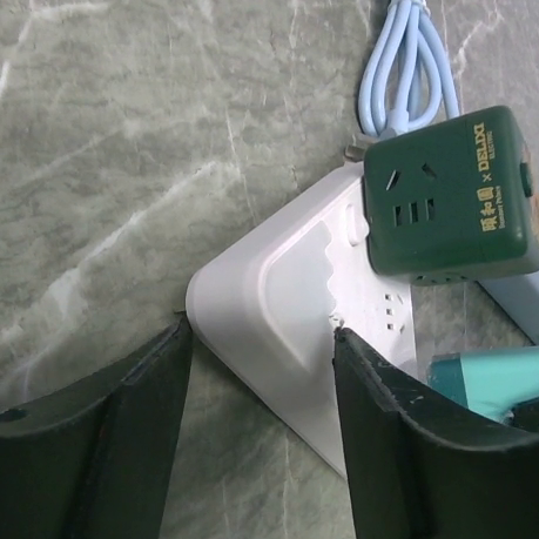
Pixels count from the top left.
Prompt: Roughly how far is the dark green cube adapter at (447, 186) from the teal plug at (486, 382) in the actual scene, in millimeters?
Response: about 73 mm

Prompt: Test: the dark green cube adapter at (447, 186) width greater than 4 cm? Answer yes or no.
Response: yes

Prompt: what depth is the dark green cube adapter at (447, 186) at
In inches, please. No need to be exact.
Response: about 7 in

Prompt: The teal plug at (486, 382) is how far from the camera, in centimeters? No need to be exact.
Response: about 16 cm

